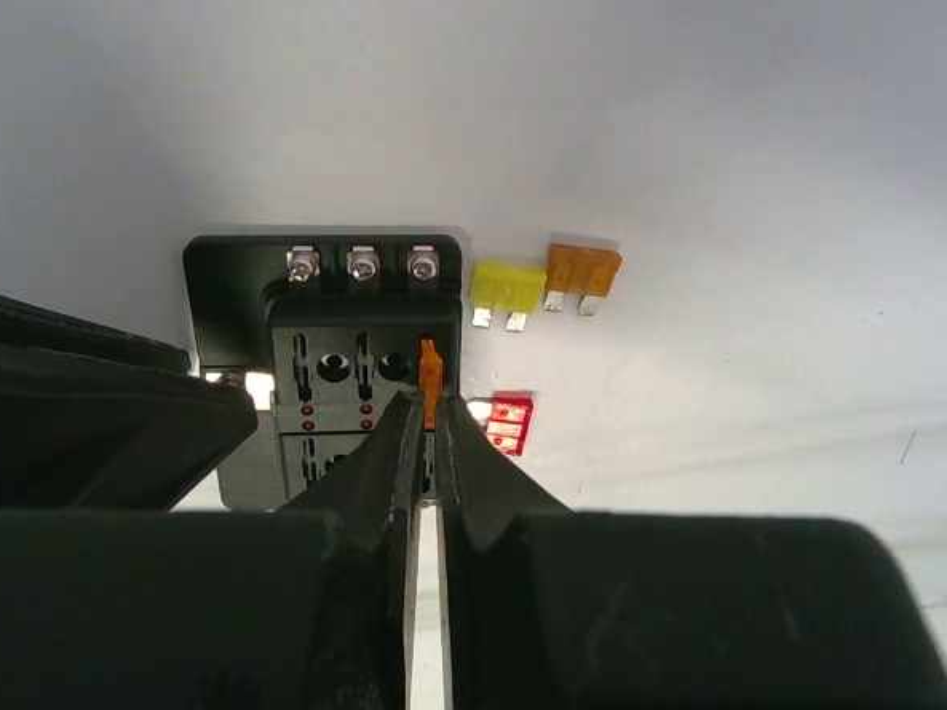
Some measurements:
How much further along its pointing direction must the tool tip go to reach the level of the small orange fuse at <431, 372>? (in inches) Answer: Looks like 0.3 in.
